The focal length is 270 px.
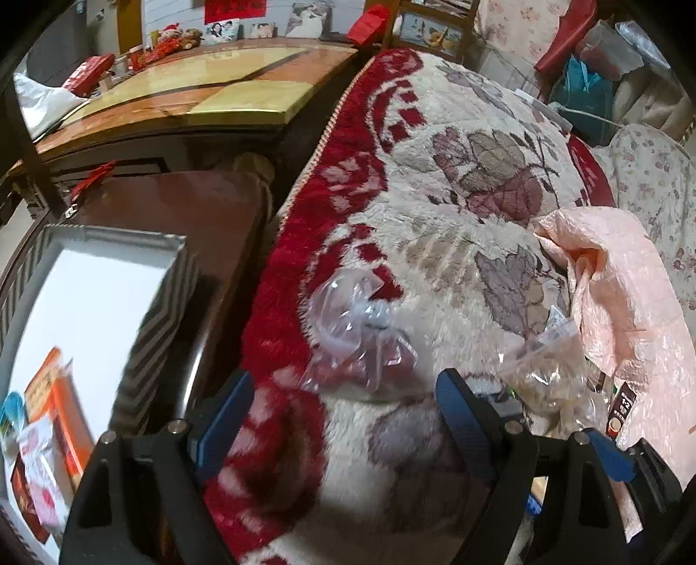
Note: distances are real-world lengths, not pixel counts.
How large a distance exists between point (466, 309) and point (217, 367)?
0.603 ft

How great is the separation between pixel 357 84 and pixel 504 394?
1.291 ft

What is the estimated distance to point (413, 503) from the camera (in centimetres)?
11.5

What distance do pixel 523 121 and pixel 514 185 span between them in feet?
0.464

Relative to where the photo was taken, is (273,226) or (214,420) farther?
(273,226)

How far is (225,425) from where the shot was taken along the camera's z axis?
0.079 metres

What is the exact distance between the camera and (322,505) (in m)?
0.115

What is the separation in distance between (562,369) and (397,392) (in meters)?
0.133

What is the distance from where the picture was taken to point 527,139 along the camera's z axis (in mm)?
260

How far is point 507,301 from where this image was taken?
208mm

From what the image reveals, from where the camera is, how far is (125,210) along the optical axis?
0.621ft

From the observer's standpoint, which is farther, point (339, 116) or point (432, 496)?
point (339, 116)

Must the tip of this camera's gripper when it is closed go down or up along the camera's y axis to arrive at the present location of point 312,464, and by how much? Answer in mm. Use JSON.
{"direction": "down", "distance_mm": 57}

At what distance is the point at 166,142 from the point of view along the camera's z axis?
1.086 feet

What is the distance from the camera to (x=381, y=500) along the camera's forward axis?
4.60 inches

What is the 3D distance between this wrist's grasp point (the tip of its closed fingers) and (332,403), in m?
0.033

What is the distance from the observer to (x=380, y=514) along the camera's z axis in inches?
4.40

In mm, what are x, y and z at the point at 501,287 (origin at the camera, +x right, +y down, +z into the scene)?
(143, -11, 213)

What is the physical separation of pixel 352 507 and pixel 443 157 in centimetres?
34.2

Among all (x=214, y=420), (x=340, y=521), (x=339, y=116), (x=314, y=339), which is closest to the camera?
(x=214, y=420)

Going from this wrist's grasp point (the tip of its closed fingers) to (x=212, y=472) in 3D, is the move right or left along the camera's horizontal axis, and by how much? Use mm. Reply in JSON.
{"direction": "left", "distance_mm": 42}

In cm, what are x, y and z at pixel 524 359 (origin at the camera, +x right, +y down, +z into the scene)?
(14.2, 4.7, 17.2)

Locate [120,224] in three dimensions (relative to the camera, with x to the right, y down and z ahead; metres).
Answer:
(-0.214, -0.071, 0.181)

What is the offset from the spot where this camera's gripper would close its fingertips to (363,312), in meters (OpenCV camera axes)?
(0.010, -0.028, 0.009)

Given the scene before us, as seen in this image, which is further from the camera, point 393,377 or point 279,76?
point 279,76

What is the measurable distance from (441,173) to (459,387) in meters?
0.272

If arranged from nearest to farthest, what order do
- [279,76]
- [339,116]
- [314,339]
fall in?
[314,339], [339,116], [279,76]
